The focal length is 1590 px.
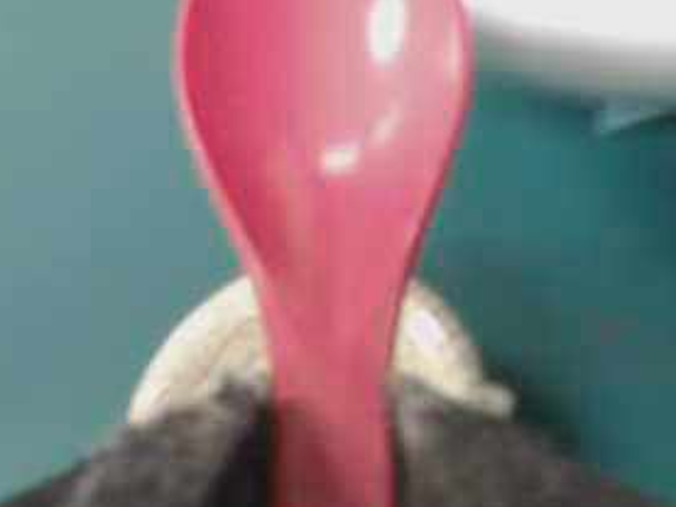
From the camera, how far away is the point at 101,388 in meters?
0.314

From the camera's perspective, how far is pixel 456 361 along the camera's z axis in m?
0.263

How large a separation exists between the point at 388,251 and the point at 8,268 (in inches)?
7.74

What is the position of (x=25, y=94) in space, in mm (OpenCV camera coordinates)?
(-71, -36, 365)

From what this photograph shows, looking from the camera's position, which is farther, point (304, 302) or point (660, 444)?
point (660, 444)

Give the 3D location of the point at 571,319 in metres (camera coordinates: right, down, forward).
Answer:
(0.044, 0.012, 0.298)

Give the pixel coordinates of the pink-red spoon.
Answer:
[324,101]

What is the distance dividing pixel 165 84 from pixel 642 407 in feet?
0.443

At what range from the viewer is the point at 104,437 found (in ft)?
1.006

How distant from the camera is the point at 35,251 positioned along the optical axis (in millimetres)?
338

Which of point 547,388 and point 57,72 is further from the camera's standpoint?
point 57,72

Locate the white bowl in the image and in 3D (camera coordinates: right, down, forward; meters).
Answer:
(608, 28), at (0.041, -0.034, 0.243)

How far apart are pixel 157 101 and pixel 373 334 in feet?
0.701

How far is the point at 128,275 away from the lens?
1.076 feet

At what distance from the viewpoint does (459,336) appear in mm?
267

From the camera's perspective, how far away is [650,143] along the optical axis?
31.7 centimetres

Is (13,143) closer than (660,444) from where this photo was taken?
No

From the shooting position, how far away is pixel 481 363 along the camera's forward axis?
0.973 feet

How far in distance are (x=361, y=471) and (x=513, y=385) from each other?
156 mm
